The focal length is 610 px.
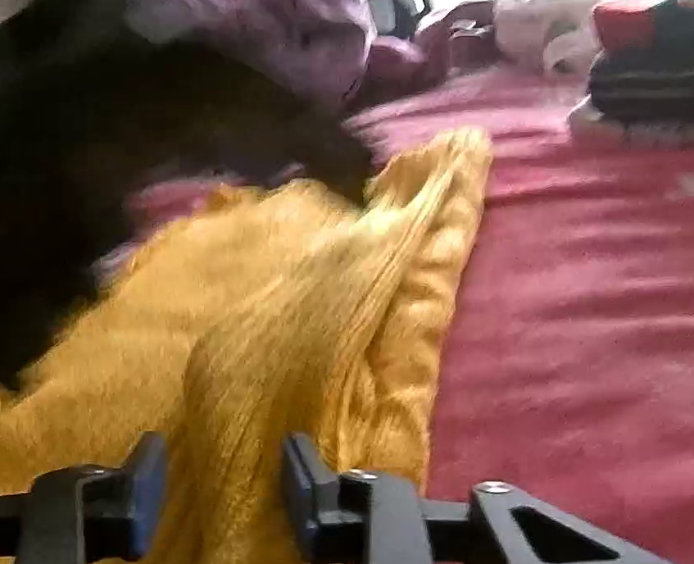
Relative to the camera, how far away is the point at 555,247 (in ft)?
0.949

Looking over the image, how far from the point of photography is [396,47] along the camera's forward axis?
2.814 ft

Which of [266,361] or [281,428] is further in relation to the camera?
[266,361]

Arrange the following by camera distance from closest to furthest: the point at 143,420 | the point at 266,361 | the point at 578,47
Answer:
the point at 266,361
the point at 143,420
the point at 578,47

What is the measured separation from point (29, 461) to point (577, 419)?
21.2cm

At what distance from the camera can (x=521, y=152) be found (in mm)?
417

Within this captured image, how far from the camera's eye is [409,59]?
2.790ft

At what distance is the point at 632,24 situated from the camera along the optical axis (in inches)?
13.61

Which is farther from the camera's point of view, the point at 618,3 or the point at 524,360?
the point at 618,3

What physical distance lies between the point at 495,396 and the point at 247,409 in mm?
88

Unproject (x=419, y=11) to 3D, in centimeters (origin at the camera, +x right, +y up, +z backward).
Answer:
(42.0, 137.0, -289.8)

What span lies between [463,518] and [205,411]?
119 millimetres

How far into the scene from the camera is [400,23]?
292.4cm

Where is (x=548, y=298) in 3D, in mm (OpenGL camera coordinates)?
(87, -7, -253)

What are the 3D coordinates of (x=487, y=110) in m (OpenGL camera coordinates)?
(0.150, 0.176, -0.606)

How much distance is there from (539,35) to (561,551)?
0.763 m

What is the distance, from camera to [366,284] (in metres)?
0.229

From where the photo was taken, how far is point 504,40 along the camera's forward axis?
2.547ft

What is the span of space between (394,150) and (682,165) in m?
0.267

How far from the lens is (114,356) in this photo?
0.282 meters

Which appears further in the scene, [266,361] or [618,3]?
[618,3]

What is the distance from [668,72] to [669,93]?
0.046 feet

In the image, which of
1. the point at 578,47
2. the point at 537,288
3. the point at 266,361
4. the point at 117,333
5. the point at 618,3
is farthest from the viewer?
the point at 578,47
